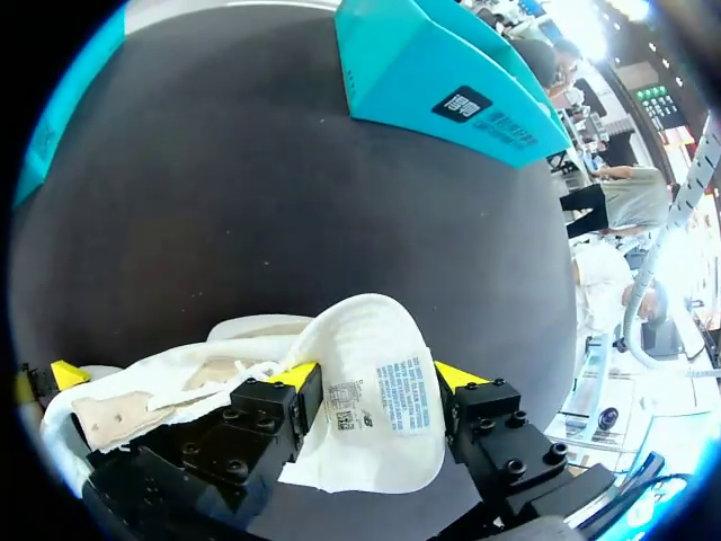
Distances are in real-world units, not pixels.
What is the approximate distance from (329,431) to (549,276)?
49.6 centimetres

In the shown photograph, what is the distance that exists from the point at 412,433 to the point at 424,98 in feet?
0.90

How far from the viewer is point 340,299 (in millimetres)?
191

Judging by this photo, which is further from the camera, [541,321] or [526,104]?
[541,321]

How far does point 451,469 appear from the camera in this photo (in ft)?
0.78

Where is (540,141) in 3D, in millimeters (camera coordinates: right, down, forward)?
(261, -216, 264)

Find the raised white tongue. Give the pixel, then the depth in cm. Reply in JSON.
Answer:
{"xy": [377, 389], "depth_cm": 10.4}

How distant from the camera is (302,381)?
0.09 metres

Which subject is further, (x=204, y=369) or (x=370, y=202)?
(x=370, y=202)

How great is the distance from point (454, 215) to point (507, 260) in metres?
0.12

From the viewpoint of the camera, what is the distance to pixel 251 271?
16.0 centimetres

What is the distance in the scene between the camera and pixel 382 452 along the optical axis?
0.310 ft

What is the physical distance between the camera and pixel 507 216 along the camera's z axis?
332mm

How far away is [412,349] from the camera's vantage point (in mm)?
100

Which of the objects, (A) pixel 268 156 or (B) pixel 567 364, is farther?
(B) pixel 567 364

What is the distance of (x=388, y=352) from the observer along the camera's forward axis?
106 mm

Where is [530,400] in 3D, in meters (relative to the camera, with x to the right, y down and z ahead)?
(0.297, 0.239, 0.343)

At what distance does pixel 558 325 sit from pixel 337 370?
21.29 inches
